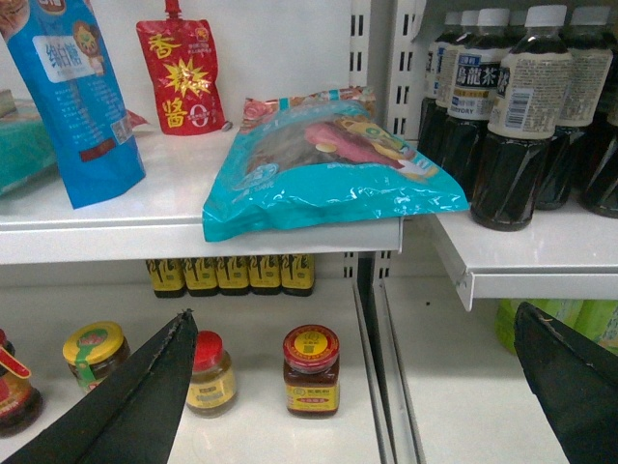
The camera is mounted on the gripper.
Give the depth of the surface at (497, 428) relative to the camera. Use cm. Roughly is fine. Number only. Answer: 49
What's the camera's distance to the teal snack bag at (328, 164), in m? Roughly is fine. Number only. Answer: 0.32
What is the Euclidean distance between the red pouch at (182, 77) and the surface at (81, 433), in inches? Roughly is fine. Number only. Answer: 22
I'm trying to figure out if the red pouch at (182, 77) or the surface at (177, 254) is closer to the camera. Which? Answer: surface at (177, 254)
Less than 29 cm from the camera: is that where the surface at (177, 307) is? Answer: no
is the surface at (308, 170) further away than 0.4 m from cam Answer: no
